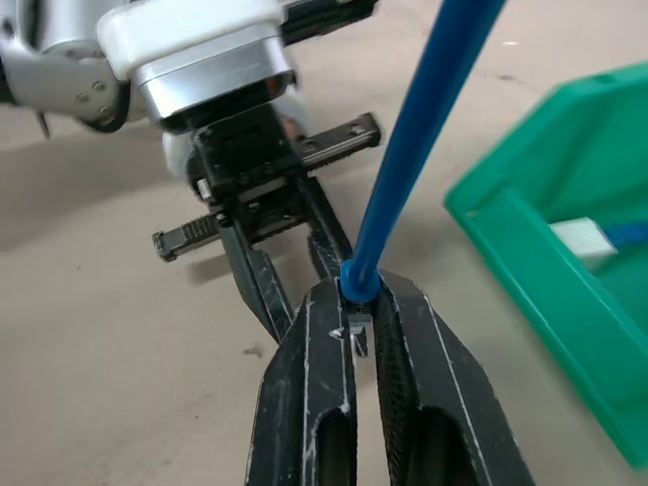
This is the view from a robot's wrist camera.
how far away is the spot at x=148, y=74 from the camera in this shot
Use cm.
The depth is 10.9 cm.
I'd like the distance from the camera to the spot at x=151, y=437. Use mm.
Maybe 151 mm.
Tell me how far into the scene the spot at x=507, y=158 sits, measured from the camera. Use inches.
Close to 6.1 in.
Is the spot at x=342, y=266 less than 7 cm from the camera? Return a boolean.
False
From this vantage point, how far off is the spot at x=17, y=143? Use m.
About 0.245 m.
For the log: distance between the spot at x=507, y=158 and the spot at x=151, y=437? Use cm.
I get 17.5 cm.
